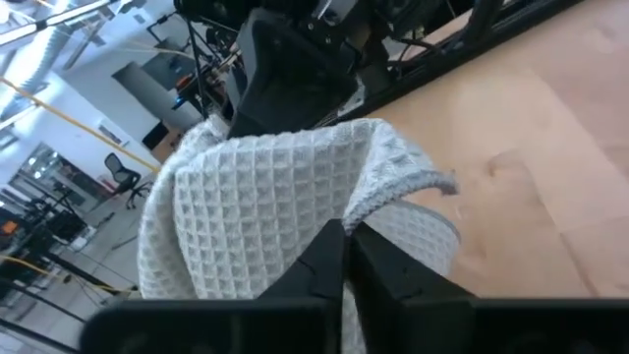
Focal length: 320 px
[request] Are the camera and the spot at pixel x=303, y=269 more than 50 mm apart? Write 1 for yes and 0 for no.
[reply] 1
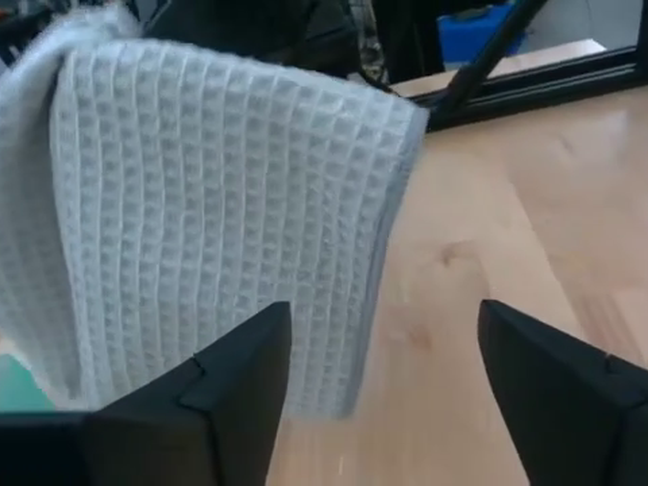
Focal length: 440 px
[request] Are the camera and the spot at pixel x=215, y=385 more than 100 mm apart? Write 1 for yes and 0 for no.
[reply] 0
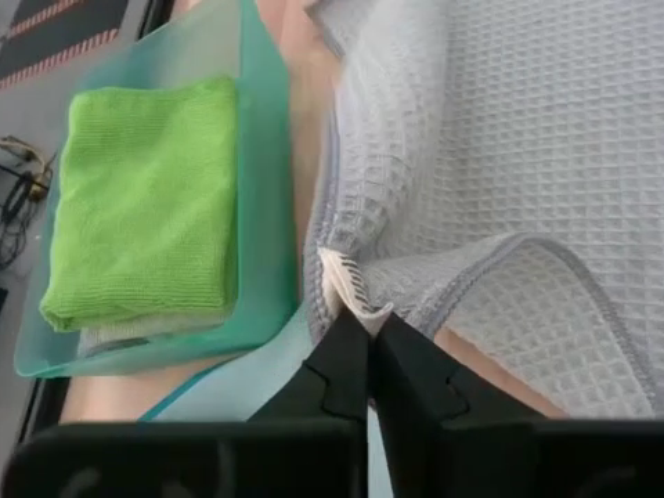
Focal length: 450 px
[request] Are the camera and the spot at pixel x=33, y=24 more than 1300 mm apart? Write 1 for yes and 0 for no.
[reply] 1
